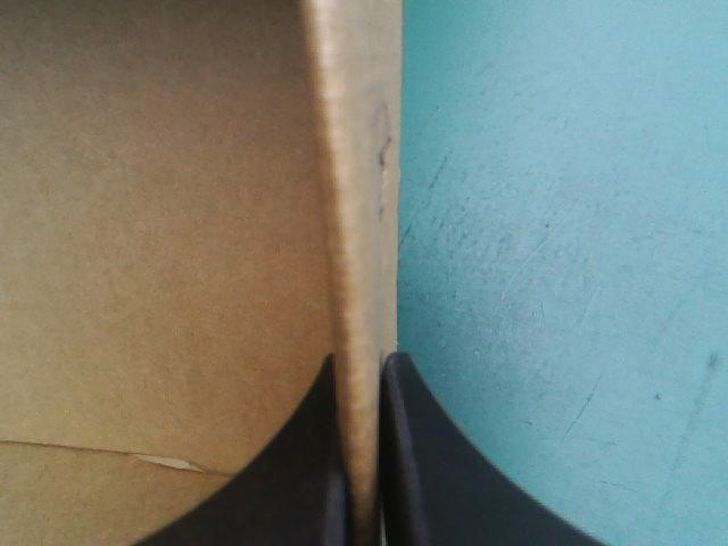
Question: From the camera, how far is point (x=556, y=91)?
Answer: ~38.6 centimeters.

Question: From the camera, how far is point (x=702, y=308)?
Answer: ~33.4 centimeters.

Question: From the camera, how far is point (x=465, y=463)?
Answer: ~7.9 centimeters.

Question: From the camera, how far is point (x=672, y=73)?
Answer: ~37.4 centimeters.

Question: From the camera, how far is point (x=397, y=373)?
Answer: ~10.7 centimeters.

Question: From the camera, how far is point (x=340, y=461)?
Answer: ~8.0 centimeters.

